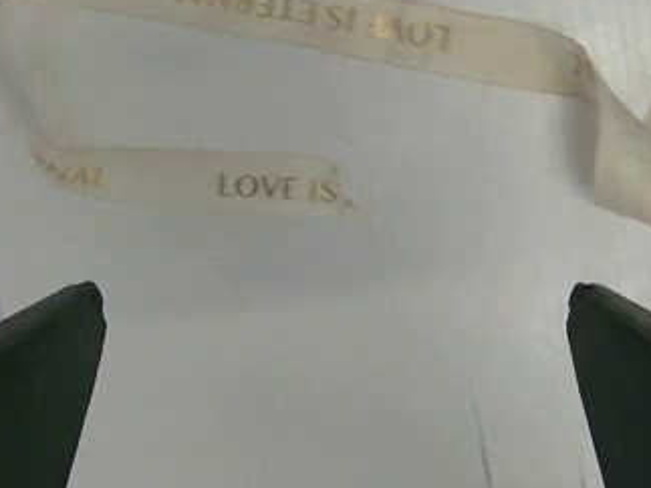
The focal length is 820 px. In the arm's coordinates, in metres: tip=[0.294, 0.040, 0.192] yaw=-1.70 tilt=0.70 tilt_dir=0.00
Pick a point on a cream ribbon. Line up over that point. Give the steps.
Cream ribbon: at (647, 158)
Going straight down, the gripper lands at: (387, 186)
Gap right in the picture ≈ 0.101 m
Gap up in the picture ≈ 0.013 m
Picture right, in the arm's axes = (cos(yaw), sin(yaw)) = (cos(-1.70), sin(-1.70)) = (-0.129, -0.992)
Picture up, in the arm's axes = (-sin(yaw), cos(yaw)) = (0.992, -0.129)
Move = gap right × picture right + gap up × picture up = 0.101 × (-0.129, -0.992) + 0.013 × (0.992, -0.129) = (0.000, -0.102) m
Target = tip + move = (0.294, 0.040) + (0.000, -0.102) = (0.294, -0.062) m
Length of the move = √(0.000² + (-0.102)²) = 0.102 m
Lined up before moving (within 0.02 m)? 0.102 ≥ 0.02, so no
